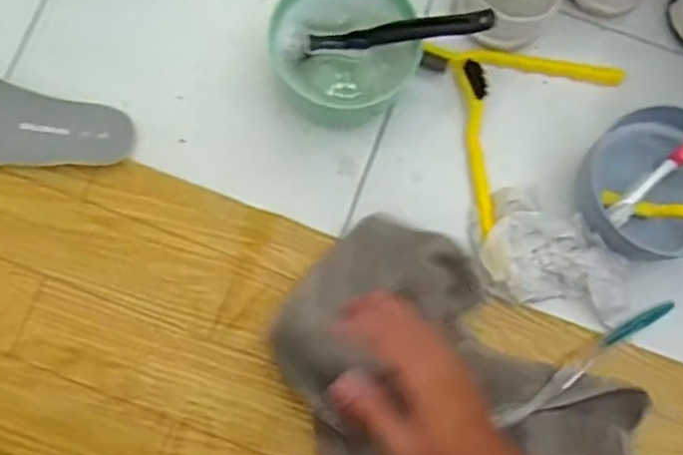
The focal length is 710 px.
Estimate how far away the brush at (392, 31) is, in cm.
52.8
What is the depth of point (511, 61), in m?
0.56
